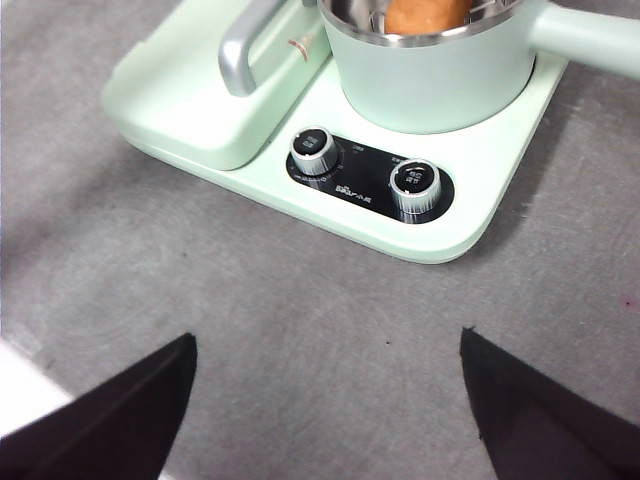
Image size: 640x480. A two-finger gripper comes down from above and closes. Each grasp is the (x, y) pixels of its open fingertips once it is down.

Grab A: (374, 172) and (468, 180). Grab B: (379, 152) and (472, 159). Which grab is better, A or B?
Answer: A

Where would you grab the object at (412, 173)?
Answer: [[376, 195], [457, 185]]

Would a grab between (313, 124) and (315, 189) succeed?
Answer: No

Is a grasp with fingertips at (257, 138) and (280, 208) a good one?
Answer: No

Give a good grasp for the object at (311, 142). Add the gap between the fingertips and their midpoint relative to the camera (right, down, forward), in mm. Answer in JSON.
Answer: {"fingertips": [[306, 121], [326, 194]], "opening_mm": 77, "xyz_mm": [-10, -64, 349]}

